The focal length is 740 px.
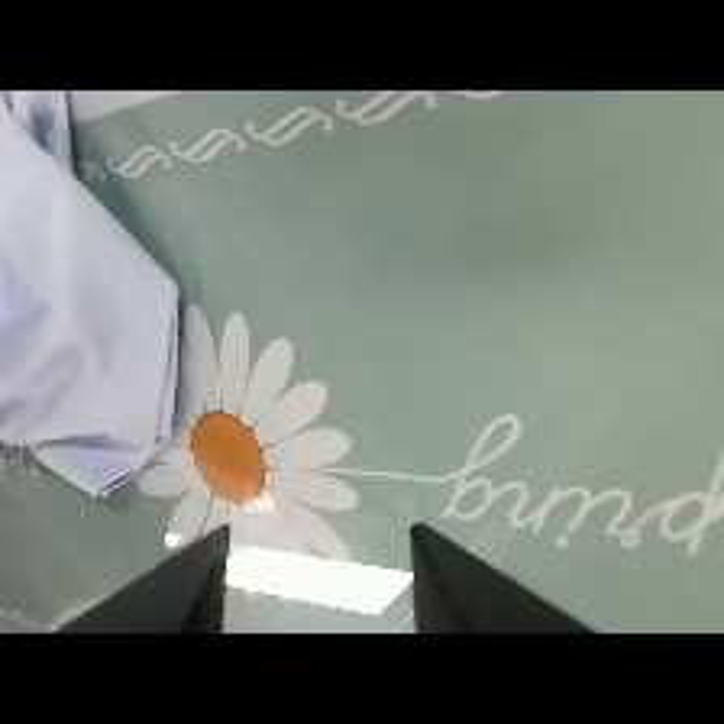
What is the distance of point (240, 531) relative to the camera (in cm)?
31.6

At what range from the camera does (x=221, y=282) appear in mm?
278

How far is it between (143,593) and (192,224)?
0.168 meters

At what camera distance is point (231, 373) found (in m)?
0.289

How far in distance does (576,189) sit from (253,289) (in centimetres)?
11.8

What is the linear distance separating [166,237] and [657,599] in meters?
0.212

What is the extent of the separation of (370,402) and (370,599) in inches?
3.25

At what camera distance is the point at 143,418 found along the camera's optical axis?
1.049ft

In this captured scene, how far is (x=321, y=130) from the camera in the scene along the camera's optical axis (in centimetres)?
23.5

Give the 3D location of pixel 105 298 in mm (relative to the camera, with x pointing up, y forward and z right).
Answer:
(43, 308, -87)

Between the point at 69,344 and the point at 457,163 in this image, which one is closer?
the point at 457,163

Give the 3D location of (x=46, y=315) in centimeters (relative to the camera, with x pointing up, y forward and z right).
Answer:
(3.8, 32.5, -11.7)

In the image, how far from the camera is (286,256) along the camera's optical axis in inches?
10.11

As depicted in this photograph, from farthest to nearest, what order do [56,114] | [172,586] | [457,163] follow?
[56,114], [457,163], [172,586]

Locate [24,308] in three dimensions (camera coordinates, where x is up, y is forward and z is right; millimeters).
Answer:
(42, 330, -129)

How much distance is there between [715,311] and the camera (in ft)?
0.610

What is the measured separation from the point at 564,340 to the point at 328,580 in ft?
0.458

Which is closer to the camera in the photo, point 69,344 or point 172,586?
point 172,586

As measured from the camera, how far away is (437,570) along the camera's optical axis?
0.548ft

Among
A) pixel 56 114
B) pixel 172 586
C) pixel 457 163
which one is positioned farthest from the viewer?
pixel 56 114

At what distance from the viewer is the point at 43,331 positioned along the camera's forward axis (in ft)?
1.077

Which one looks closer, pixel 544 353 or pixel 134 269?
pixel 544 353

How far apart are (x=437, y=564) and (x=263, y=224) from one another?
0.466 ft
